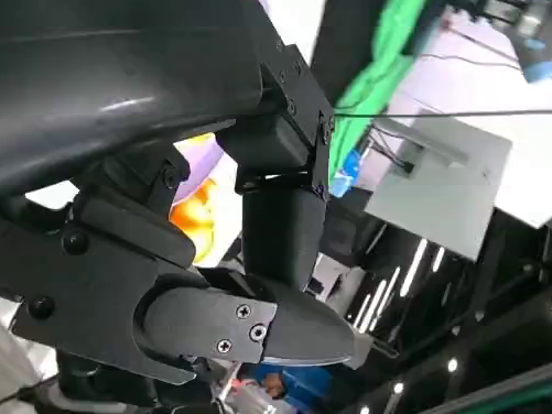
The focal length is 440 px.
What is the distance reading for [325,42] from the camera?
0.658m

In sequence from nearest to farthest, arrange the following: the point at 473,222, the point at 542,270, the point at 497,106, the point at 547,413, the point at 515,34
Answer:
the point at 515,34, the point at 473,222, the point at 497,106, the point at 547,413, the point at 542,270

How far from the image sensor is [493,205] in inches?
48.89

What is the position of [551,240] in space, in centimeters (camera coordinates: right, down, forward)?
(192.6, 23.7, 303.4)

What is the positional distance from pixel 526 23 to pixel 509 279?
2743mm

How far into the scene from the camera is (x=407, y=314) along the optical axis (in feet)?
14.101

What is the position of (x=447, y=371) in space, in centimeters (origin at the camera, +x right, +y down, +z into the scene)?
(128.6, 124.0, 321.2)

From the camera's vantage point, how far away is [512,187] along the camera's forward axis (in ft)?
6.116

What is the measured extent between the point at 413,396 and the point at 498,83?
276.5cm

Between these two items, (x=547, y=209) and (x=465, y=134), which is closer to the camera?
(x=465, y=134)

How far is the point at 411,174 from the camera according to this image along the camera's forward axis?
1.278m

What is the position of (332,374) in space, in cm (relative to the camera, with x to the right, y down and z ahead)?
(63.1, 190.2, 483.2)

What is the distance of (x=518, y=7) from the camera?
2.922 feet

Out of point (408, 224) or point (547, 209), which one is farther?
point (547, 209)

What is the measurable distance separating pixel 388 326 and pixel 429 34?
3.942m

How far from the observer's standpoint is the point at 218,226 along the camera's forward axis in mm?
686

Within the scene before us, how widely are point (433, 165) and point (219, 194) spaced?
0.883 m

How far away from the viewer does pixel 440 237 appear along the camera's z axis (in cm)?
118.4

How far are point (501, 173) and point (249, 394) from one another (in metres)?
4.270

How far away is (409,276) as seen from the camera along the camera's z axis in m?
4.085

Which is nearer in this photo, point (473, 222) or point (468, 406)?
point (473, 222)

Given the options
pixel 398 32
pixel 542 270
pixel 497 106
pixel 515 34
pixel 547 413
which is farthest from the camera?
pixel 542 270

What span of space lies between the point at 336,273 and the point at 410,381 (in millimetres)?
1373
